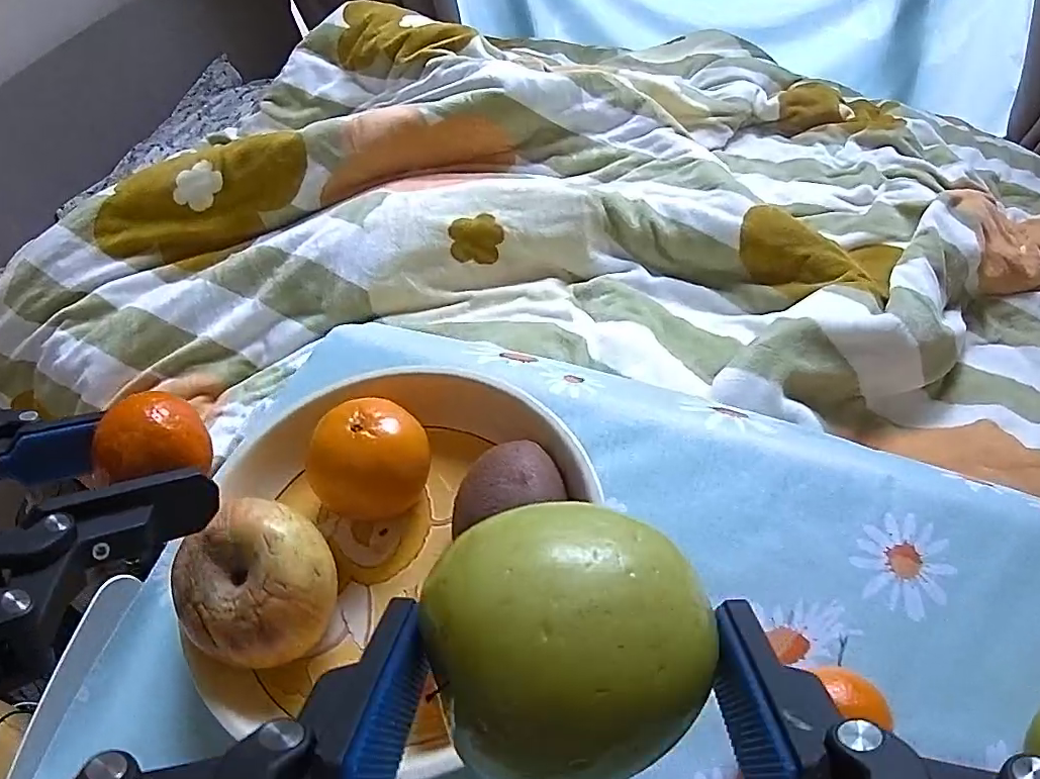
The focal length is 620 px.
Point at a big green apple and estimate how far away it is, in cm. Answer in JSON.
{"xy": [568, 643], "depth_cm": 9.1}
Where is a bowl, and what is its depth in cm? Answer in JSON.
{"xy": [240, 708], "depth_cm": 21.9}
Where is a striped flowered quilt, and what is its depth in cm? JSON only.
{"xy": [664, 194], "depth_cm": 68.1}
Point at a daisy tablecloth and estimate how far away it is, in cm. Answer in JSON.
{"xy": [916, 596], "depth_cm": 24.9}
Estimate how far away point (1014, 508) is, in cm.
26.7
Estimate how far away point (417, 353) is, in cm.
37.1
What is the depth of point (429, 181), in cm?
73.4
